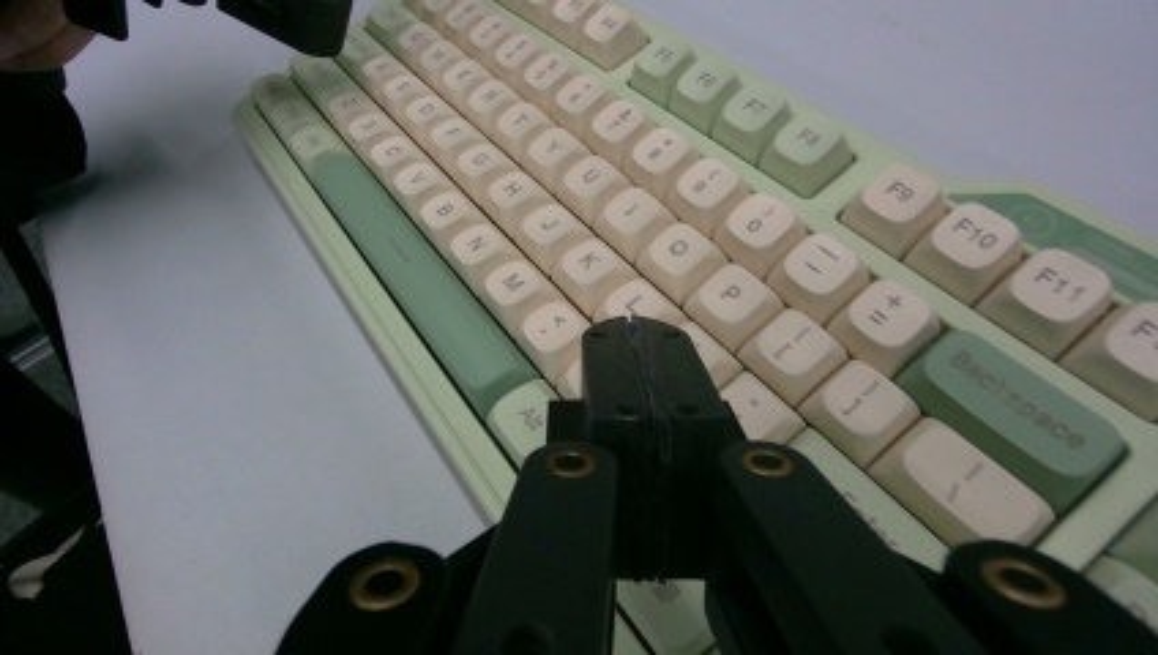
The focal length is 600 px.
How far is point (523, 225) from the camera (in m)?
0.168
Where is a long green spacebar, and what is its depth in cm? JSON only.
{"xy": [484, 361], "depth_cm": 14.9}
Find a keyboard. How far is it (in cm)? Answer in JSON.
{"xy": [544, 173], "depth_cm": 18.0}
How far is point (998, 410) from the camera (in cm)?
11.5
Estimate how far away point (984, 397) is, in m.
0.116
